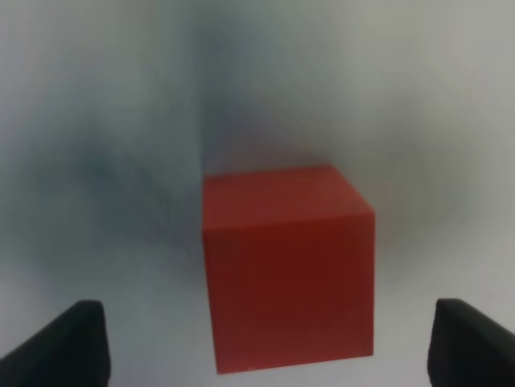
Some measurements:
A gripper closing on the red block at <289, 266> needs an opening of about 4.0 cm.
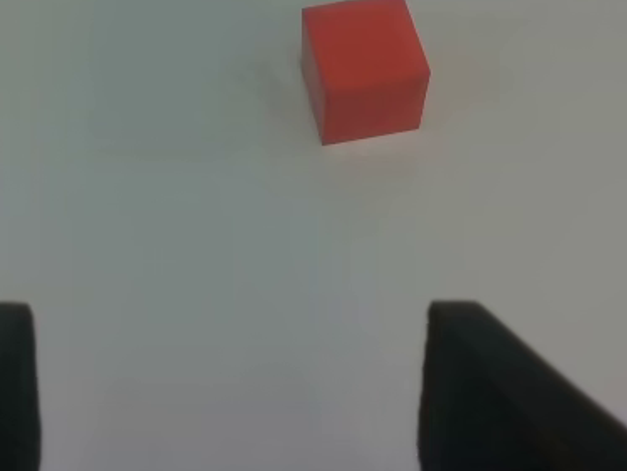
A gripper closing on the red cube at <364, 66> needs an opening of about 4.6 cm.
